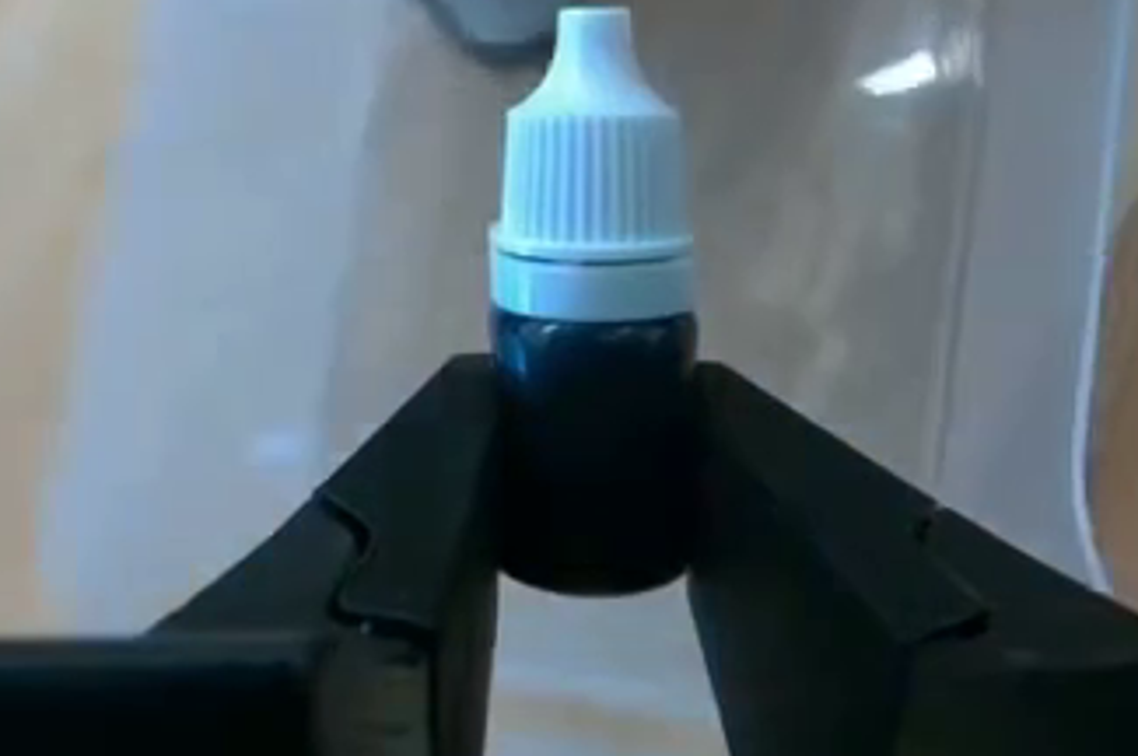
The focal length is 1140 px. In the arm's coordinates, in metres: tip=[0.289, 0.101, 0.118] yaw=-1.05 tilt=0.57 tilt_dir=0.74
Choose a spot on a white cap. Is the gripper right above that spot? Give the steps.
White cap: pixel (597, 183)
Where the gripper would land: (609, 423)
Offset right in the image ≈ 0.000 m
Offset up in the image ≈ 0.018 m
Image right, in the arm's axes = (cos(yaw), sin(yaw)) = (cos(-1.05), sin(-1.05)) = (0.498, -0.867)
Image up, in the arm's axes = (-sin(yaw), cos(yaw)) = (0.867, 0.498)
Move = offset right × image right + offset up × image up = 0.000 × (0.498, -0.867) + 0.018 × (0.867, 0.498) = (0.016, 0.009) m
Target = tip + move = (0.289, 0.101) + (0.016, 0.009) = (0.305, 0.110) m
Distance to move = √(0.016² + 0.009²) = 0.018 m
Lined up (within 0.02 m)? 0.018 < 0.02, so yes
